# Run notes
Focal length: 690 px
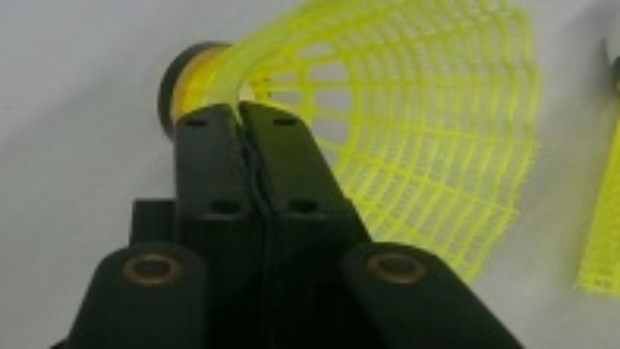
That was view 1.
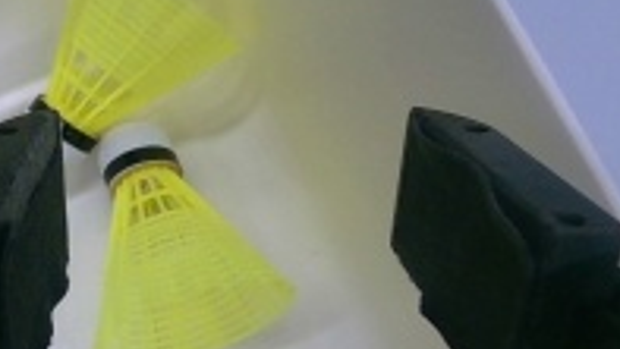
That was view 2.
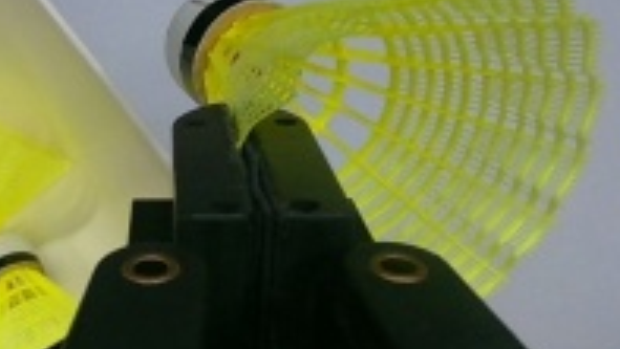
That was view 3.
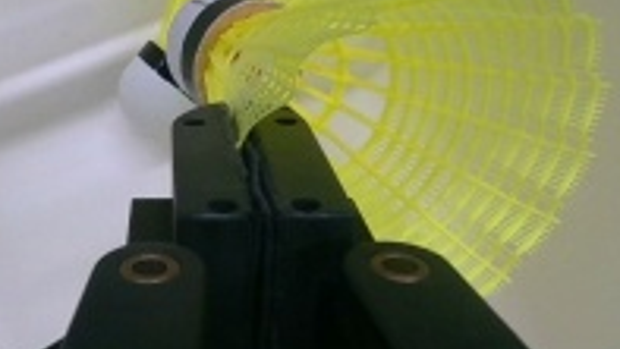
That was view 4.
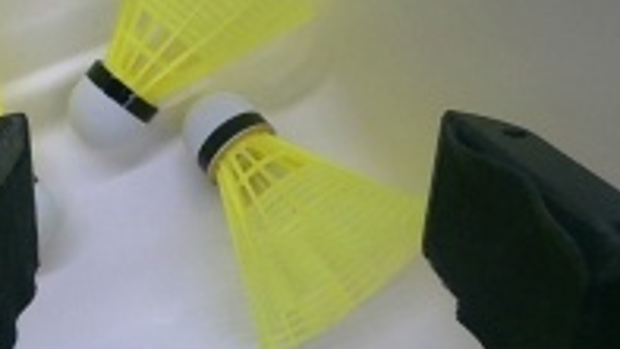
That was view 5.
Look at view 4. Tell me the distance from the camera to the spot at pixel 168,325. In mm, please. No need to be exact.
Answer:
~68mm
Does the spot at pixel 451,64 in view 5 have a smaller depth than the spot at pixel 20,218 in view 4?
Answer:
Yep
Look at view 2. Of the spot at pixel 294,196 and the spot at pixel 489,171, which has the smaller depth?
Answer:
The spot at pixel 489,171
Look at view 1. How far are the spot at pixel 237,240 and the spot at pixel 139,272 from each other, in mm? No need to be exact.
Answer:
~14mm
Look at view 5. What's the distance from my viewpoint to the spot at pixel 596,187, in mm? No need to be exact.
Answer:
~91mm
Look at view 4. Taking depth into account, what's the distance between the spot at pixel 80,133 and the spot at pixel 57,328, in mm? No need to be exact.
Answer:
~64mm
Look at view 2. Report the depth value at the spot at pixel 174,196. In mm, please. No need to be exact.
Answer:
~216mm
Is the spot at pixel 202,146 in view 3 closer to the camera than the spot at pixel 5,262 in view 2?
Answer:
Nope
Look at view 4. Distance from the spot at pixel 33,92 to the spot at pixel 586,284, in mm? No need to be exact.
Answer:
~173mm
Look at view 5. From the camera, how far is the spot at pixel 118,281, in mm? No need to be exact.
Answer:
~222mm
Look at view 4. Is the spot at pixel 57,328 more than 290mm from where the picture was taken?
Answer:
Nope
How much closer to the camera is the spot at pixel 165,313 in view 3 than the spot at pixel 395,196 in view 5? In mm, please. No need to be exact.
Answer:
129mm
